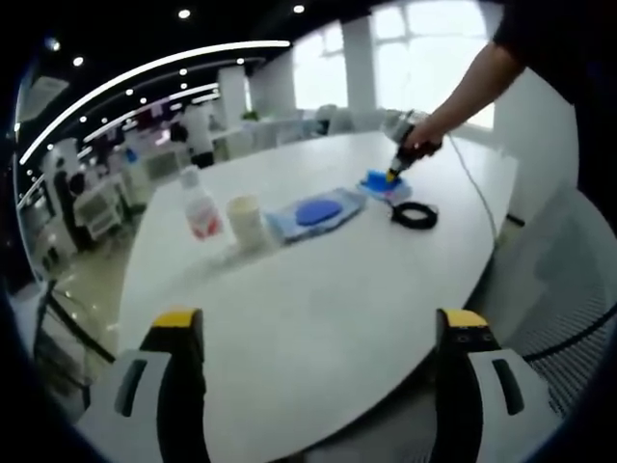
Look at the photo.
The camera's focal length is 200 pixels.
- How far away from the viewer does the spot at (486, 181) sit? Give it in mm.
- Its depth is about 583 mm.
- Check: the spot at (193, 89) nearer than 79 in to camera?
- no
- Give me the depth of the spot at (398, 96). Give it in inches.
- It's 90.6 in away.
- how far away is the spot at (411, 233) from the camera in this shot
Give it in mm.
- The spot at (411, 233) sits about 376 mm away.
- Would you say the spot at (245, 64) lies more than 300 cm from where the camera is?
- yes
